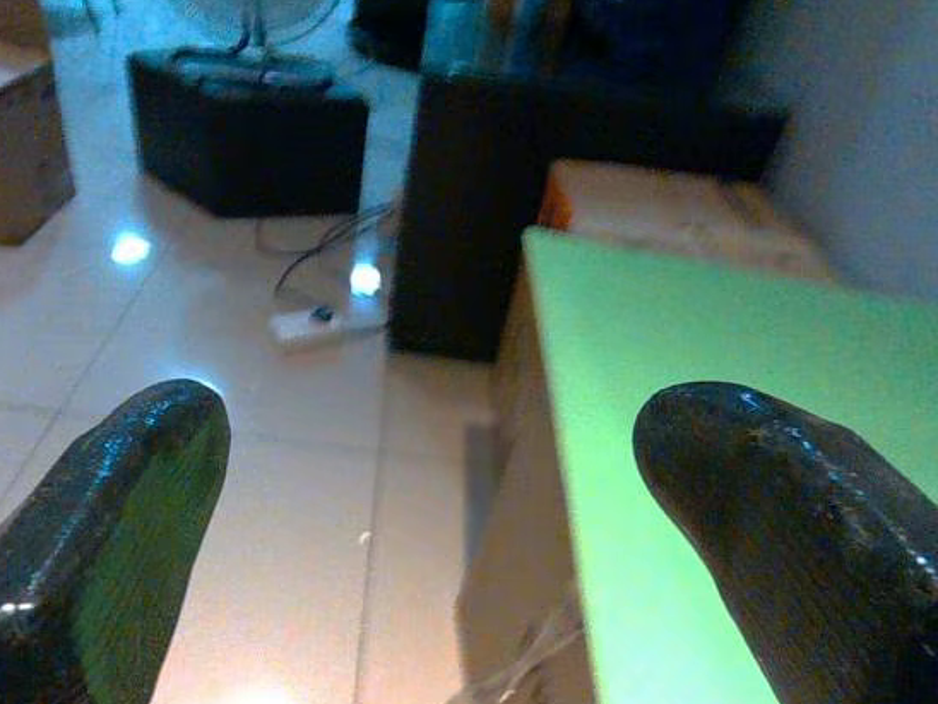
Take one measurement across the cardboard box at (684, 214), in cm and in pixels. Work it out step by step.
Physical size ~ 33.1 cm
Edges: (546, 190), (804, 235)
Size in pixels = sqrt((804 - 546)**2 + (235 - 190)**2) = 262 px
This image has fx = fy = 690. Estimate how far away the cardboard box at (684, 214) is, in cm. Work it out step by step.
Depth = focal length * physical size / size in pixels = 690 * 33.1 / 262 = 87.2 cm
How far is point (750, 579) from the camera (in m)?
0.080
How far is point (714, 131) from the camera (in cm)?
94.9
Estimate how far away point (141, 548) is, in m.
0.073
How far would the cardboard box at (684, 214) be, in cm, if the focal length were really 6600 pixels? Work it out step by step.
Depth = focal length * physical size / size in pixels = 6600 * 33.1 / 262 = 833.8 cm
